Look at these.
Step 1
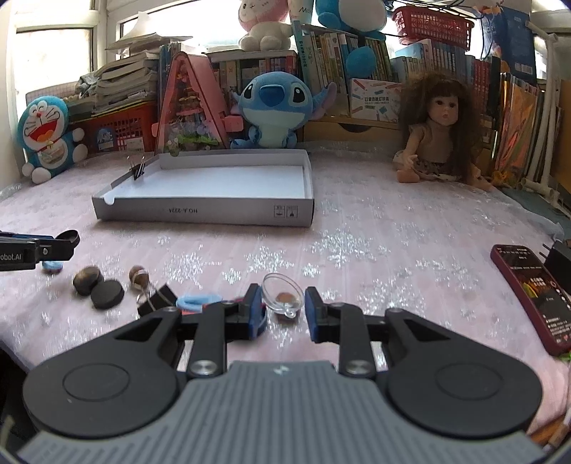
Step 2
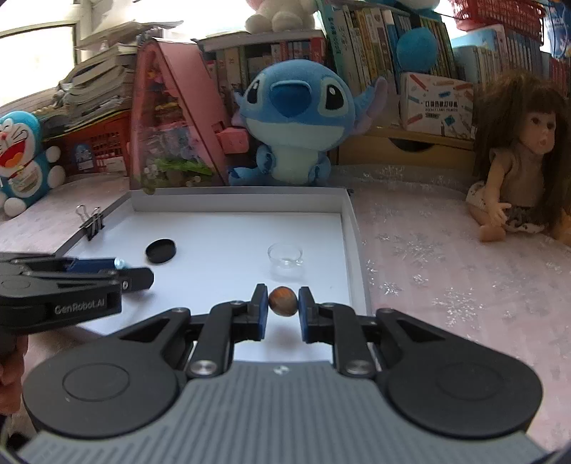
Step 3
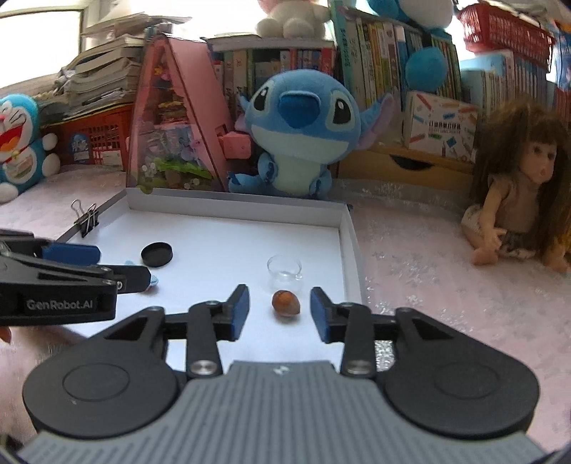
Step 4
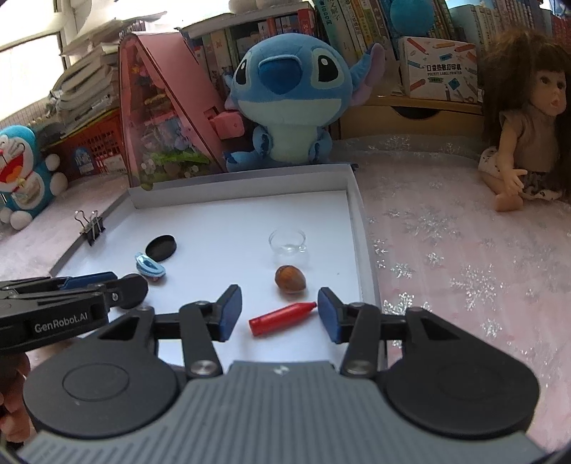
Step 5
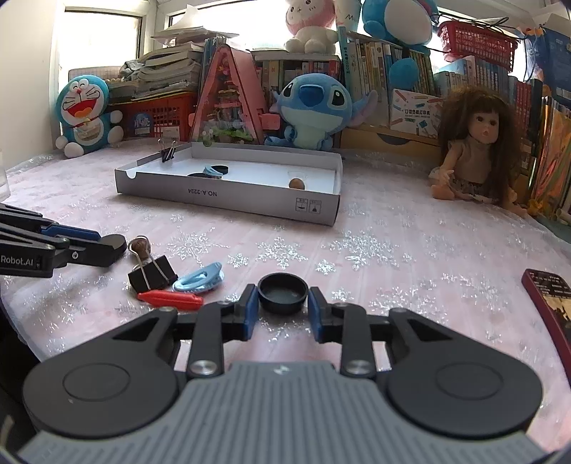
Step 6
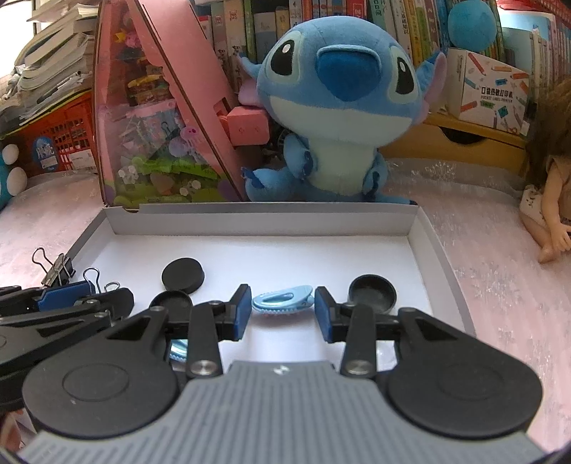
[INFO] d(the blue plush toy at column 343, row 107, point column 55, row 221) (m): 0.368
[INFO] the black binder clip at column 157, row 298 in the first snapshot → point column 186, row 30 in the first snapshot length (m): 0.822
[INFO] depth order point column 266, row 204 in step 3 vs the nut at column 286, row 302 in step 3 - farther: point column 266, row 204 in step 3
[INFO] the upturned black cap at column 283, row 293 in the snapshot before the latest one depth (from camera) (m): 0.161
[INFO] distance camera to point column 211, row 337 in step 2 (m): 0.070
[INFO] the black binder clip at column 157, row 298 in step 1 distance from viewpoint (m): 0.186
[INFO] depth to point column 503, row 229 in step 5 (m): 0.300
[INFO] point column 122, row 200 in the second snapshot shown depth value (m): 0.325
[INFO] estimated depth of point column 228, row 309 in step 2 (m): 0.091
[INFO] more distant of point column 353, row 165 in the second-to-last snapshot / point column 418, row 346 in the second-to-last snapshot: point column 353, row 165 in the second-to-last snapshot
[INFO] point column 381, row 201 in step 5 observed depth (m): 0.360
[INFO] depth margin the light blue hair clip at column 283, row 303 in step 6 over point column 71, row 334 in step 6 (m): 0.070
